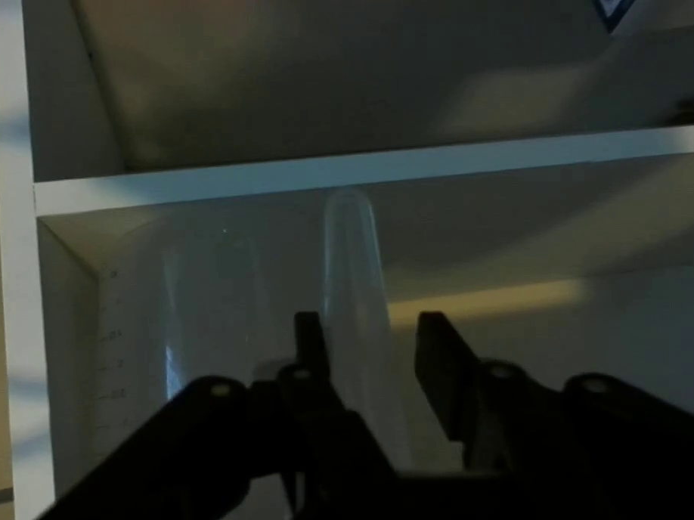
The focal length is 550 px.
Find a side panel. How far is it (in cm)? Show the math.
Pixel: (23, 301)
Edge pixels: (1, 266), (39, 264)
Size in pixels = √((39 − 1)² + (266 − 264)²) = 38 px
Physical size ≈ 1.3 cm
Distance = focal length × physical size / size in pixels = 550 × 1.3 / 38 = 18.8 cm
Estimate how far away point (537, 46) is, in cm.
48.0
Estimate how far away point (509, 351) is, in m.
0.625
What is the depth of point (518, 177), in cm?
24.7
